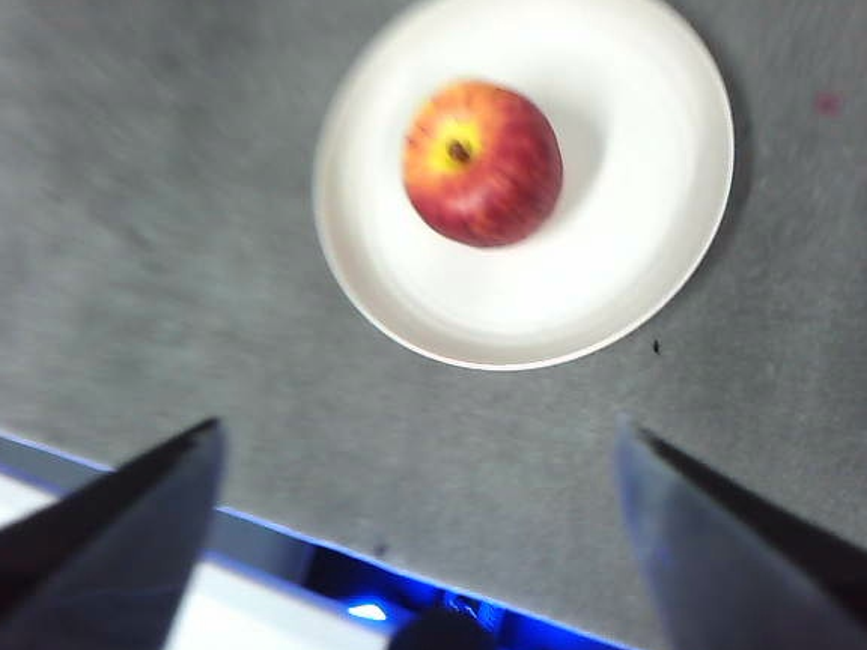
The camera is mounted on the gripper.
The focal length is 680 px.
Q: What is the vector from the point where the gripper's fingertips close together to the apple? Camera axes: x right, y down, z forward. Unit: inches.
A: 0.7, -3.6, 6.4
